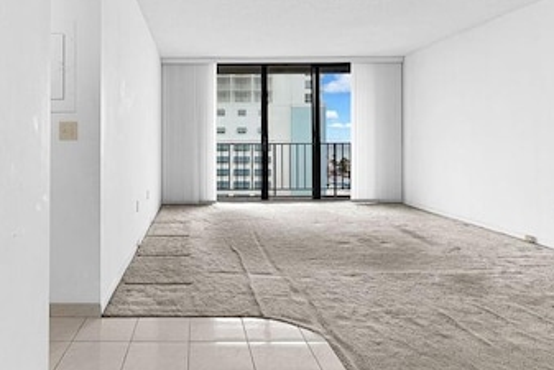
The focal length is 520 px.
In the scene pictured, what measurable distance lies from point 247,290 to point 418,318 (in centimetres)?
114

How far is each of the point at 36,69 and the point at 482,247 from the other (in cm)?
495

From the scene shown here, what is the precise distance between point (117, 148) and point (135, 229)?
4.21 feet

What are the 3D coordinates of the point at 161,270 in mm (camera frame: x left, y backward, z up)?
(966, -4308, -704)

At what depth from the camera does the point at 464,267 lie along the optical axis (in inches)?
189

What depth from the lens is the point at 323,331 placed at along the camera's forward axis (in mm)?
3083

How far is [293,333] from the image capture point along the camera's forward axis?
10.1ft

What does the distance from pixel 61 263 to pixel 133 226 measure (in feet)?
5.94

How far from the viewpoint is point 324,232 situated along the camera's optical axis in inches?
251

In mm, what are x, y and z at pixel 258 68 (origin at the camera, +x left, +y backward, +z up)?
(345, -9135, 2059)

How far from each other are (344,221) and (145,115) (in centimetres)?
302

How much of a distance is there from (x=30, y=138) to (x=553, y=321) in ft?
10.3

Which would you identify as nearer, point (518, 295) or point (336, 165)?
point (518, 295)

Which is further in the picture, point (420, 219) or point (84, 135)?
point (420, 219)

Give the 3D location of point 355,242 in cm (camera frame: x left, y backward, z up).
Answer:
(-79, -578, -59)

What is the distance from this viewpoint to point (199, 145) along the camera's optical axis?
8.86 metres

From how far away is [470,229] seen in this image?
269 inches

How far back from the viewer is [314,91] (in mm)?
9315

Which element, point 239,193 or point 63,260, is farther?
point 239,193

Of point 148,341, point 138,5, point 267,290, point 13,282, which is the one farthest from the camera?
point 138,5

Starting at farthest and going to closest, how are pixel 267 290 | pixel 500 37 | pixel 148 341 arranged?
pixel 500 37, pixel 267 290, pixel 148 341

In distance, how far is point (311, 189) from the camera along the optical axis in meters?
10.0

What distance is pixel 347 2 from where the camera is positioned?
18.2 ft
